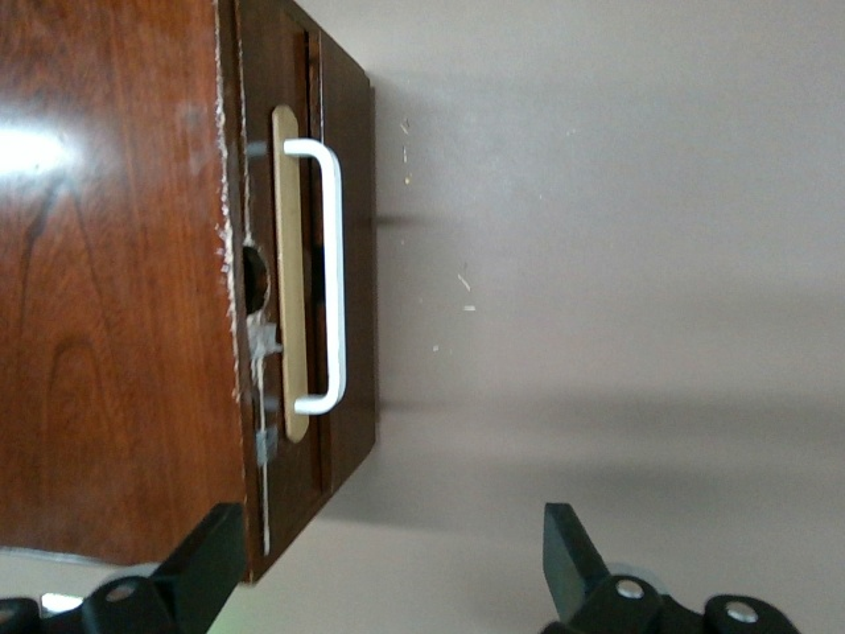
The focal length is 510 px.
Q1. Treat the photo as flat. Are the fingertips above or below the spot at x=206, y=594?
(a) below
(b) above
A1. (b) above

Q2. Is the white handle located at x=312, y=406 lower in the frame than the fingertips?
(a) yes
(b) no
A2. (b) no

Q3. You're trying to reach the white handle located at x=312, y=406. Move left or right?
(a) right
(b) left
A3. (b) left

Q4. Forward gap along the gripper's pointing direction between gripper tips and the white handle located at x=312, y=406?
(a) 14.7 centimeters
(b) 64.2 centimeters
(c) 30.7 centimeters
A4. (a) 14.7 centimeters

